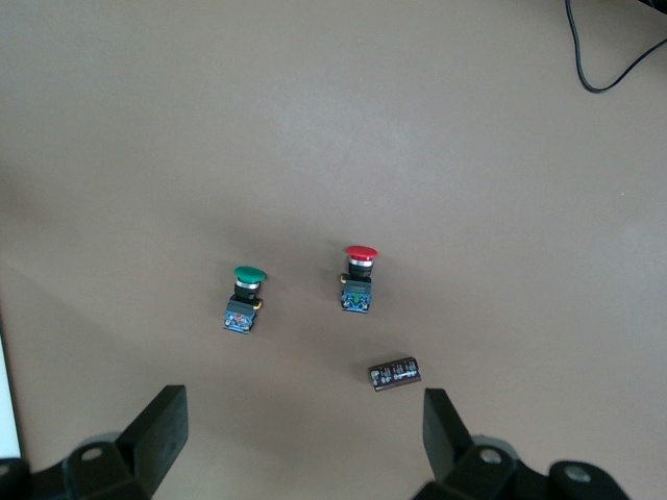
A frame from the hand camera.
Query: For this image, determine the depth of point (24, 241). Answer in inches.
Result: 20.3 in
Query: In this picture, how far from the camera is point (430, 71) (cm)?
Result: 47.6 cm
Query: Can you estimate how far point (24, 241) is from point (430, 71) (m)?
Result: 0.553 m
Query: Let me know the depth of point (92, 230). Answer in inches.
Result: 20.1 in
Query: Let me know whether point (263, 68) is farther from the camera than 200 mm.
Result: yes
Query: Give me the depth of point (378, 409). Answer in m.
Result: 0.544 m
